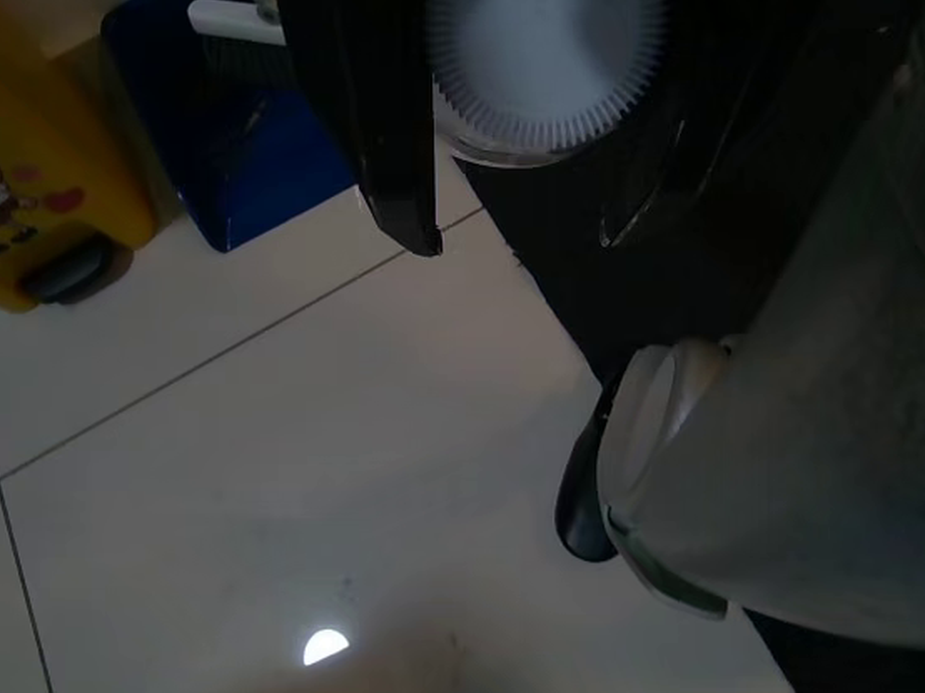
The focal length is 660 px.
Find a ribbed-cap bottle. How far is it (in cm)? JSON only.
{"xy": [545, 32], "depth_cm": 7.7}
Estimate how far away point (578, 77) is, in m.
0.08
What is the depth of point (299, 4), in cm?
6.6
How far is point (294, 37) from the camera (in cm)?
7.0
